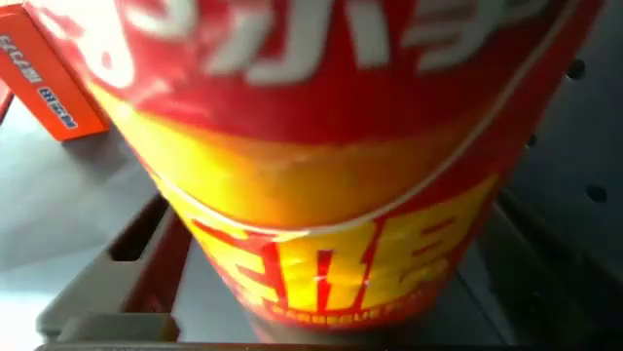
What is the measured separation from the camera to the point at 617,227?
8.6 cm

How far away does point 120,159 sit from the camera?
0.245m

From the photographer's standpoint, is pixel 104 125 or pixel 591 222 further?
pixel 104 125

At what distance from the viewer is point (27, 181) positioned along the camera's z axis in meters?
0.237

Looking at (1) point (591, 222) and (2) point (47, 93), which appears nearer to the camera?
(1) point (591, 222)

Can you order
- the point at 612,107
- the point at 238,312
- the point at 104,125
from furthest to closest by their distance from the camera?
the point at 104,125, the point at 238,312, the point at 612,107

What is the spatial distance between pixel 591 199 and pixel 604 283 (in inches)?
1.18

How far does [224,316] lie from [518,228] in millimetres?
142

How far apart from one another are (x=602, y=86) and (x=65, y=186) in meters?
0.294

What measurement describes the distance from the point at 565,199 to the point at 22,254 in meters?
0.278

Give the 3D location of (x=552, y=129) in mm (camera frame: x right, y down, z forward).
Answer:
(73, -13, 95)

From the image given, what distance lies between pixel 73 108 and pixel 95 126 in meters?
0.021

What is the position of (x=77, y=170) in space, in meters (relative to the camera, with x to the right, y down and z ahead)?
(-0.175, -0.003, 0.241)

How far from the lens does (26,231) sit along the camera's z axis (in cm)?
20.8

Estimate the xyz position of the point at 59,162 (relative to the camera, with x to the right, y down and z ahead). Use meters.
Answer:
(-0.194, -0.009, 0.248)

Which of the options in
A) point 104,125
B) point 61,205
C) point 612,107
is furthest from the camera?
point 104,125

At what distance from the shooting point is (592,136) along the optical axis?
8.5cm

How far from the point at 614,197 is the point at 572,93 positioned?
30mm

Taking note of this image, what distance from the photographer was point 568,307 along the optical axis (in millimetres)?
68

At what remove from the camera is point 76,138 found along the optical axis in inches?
10.41

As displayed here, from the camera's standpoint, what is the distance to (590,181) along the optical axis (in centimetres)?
8.9

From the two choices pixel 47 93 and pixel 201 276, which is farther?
pixel 47 93

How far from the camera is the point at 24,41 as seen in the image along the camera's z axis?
20.4 cm
